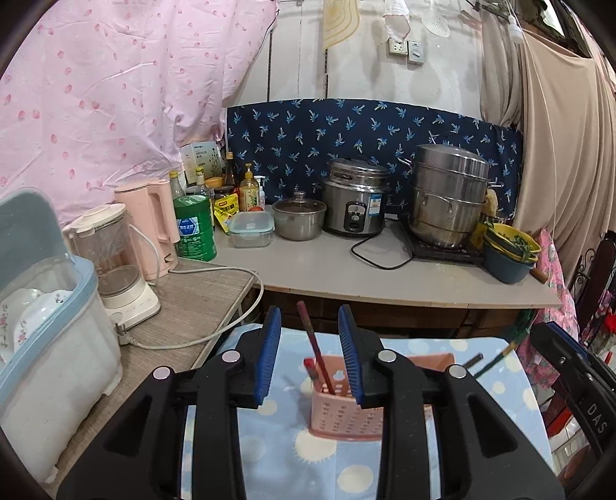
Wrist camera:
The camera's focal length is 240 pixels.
Point (413, 151) lies at roughly 0.88 meters from the camera.
In camera coordinates, point (157, 422) has a depth of 0.04 meters.
Between point (249, 375) and point (347, 137), the one closer to the camera is point (249, 375).
Point (353, 414) and point (448, 156) differ in depth, and the closer of them is point (353, 414).
